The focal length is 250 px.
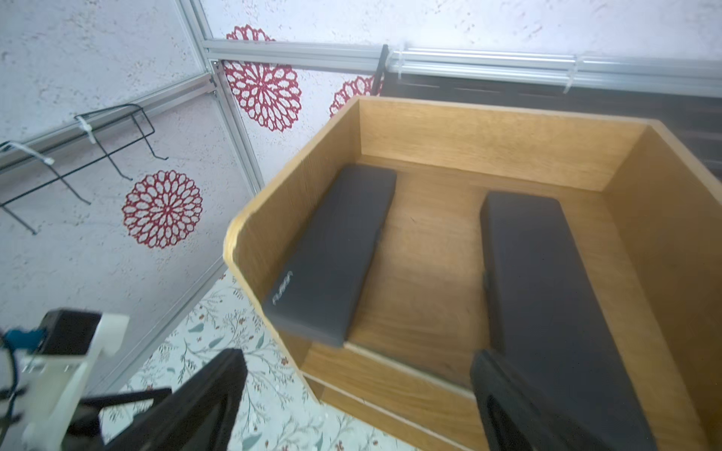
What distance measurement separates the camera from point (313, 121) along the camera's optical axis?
573mm

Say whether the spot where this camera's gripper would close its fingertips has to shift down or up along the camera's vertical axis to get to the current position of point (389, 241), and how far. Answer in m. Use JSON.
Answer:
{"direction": "up", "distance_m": 0.033}

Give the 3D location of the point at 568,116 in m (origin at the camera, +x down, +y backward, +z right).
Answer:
(-0.102, -0.261, 0.218)

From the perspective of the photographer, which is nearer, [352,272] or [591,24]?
[352,272]

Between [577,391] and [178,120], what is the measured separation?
72.9cm

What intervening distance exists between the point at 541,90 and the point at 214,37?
2.047 feet

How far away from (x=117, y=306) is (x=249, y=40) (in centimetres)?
58.8

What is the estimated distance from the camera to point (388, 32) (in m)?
0.407

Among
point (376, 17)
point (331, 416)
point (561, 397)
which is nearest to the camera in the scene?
point (561, 397)

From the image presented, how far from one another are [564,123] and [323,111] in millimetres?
427

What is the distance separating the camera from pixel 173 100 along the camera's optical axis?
1.698ft

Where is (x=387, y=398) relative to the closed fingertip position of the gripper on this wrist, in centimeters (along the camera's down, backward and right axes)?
(14.9, -21.3, 3.5)

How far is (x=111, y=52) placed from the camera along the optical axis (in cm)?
43.3

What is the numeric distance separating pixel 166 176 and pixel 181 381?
1.318 feet

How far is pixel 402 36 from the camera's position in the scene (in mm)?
403

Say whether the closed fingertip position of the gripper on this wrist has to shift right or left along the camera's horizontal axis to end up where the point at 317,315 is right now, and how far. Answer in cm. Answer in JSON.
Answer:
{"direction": "left", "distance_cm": 3.0}

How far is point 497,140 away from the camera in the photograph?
0.297 meters

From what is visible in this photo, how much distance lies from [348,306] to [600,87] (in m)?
0.412

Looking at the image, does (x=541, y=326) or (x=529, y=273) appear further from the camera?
(x=529, y=273)

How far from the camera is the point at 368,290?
8.76 inches

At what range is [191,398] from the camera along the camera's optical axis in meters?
0.071

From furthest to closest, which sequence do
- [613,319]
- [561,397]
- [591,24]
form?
[591,24], [613,319], [561,397]

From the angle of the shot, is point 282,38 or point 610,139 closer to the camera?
point 610,139

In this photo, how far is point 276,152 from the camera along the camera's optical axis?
0.674 metres

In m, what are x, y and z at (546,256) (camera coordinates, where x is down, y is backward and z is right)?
(0.026, -0.205, 0.154)

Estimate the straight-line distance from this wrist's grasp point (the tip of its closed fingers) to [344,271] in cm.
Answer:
11.3

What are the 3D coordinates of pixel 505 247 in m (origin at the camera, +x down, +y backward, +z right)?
(0.019, -0.215, 0.126)
